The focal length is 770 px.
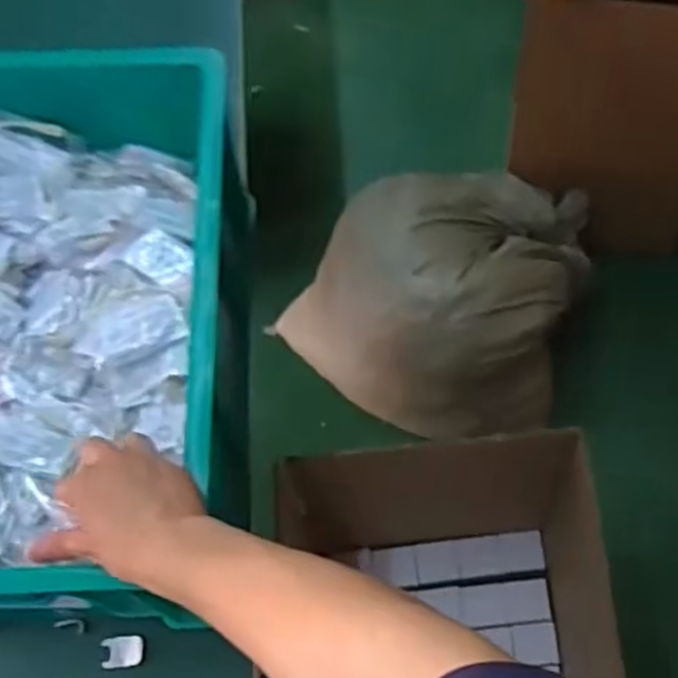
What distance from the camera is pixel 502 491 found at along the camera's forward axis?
1.291 meters

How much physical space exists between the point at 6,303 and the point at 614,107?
3.921ft

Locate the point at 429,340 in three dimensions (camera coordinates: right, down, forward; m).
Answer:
(0.163, 0.014, 1.379)

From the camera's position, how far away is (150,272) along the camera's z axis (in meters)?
0.768

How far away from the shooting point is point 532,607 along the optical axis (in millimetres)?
1207

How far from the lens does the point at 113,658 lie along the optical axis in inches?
25.94

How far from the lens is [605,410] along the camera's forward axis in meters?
1.508

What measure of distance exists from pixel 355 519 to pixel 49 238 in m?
0.694

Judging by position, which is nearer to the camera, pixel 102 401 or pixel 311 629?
pixel 311 629

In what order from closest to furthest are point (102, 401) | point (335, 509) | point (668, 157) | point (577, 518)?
point (102, 401), point (577, 518), point (335, 509), point (668, 157)

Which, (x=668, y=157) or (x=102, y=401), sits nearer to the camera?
(x=102, y=401)

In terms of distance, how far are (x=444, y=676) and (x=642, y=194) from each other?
152.8 centimetres

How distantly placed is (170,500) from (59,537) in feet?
0.340

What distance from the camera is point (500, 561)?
1.279 meters

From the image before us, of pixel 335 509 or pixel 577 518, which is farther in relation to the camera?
pixel 335 509

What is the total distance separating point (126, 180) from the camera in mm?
830

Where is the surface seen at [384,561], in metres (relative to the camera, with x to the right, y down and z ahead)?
(0.078, 0.391, 1.295)

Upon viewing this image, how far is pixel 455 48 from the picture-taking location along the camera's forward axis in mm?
2064

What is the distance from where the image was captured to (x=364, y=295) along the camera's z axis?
4.671 ft

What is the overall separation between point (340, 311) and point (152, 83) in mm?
740

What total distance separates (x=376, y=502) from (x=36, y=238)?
695 mm

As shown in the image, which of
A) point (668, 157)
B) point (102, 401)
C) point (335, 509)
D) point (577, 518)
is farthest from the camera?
point (668, 157)

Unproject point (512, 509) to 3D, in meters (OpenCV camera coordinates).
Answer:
(0.303, 0.299, 1.292)
